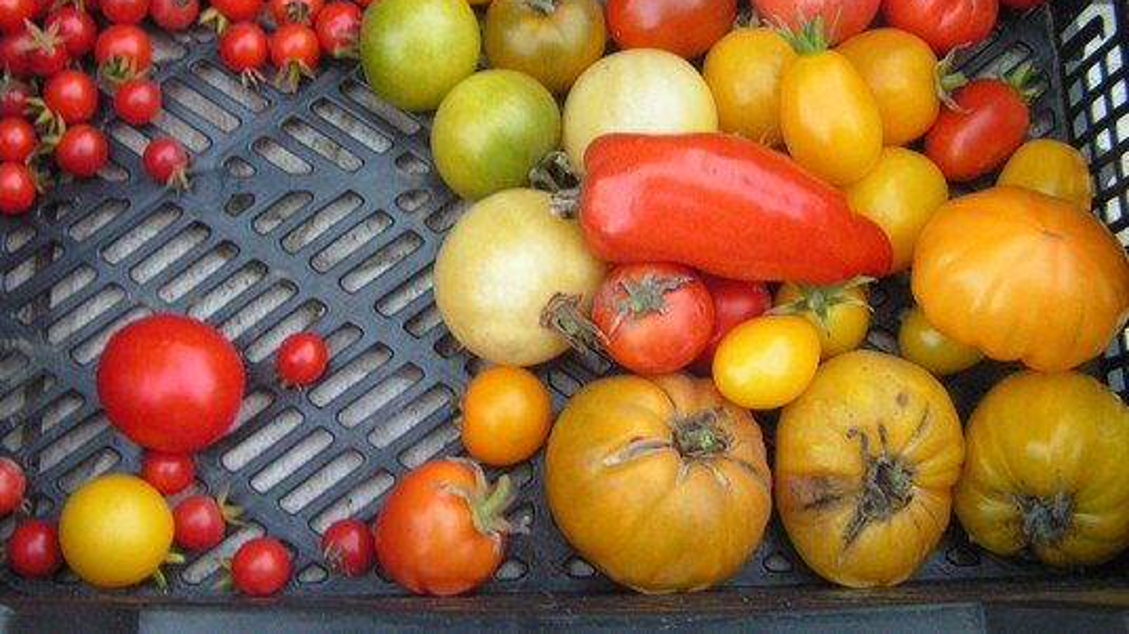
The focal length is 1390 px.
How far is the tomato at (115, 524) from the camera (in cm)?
59.4
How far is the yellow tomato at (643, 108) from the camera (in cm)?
63.1
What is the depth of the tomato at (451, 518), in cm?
57.5
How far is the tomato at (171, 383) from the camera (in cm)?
60.4
